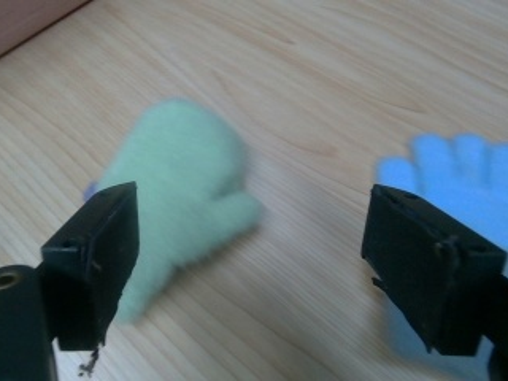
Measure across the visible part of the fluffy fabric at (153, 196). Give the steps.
Actual span ~ 7.2 cm
Edge pixels: (119, 153), (202, 258)
Span in the image = sqrt((202 - 119)**2 + (258 - 153)**2) = 134 px
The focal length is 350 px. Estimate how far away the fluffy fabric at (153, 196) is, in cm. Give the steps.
Distance from the camera = focal length * actual span / span in the image = 350 * 7.2 / 134 = 18.8 cm
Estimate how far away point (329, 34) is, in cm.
24.4
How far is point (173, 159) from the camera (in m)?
0.177
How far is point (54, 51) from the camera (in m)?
0.249
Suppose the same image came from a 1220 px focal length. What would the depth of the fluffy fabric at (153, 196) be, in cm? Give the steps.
Distance from the camera = focal length * actual span / span in the image = 1220 * 7.2 / 134 = 65.6 cm
